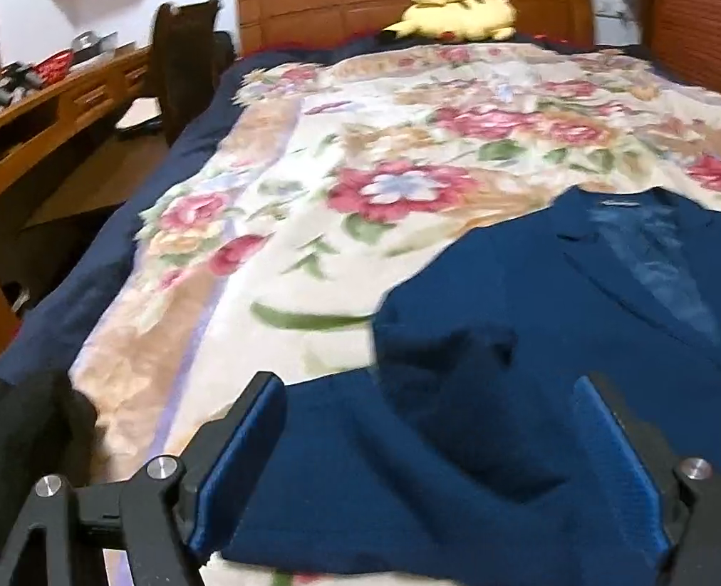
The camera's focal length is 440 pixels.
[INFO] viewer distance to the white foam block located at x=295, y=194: not in view
[INFO] pixel of the folded sleeve: x=440, y=430
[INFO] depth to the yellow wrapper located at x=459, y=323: yellow wrapper not visible
[INFO] the jacket located at x=617, y=329 observed depth: 0.277 meters
